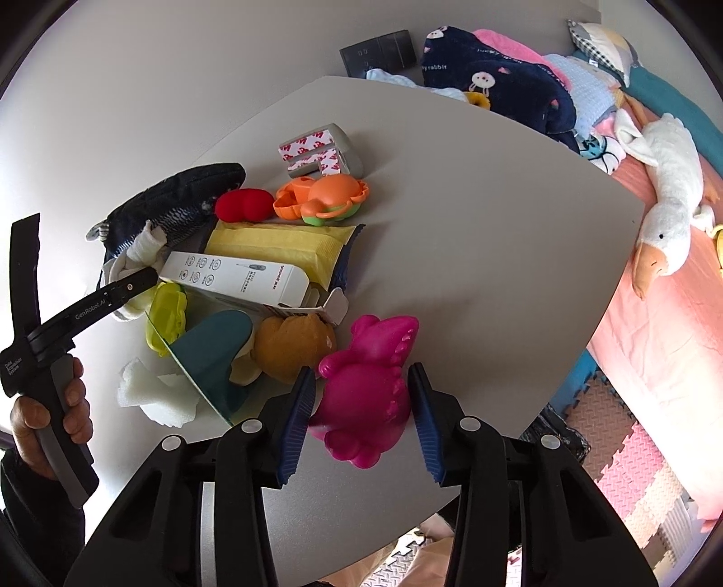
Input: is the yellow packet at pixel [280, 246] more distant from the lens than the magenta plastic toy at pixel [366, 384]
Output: yes
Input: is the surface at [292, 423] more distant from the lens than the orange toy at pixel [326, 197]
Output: no
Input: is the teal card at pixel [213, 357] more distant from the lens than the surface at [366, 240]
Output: no
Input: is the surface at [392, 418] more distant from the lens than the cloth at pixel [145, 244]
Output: no
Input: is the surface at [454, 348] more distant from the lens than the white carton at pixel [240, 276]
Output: no
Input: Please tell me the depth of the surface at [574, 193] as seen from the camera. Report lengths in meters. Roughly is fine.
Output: about 0.15 m
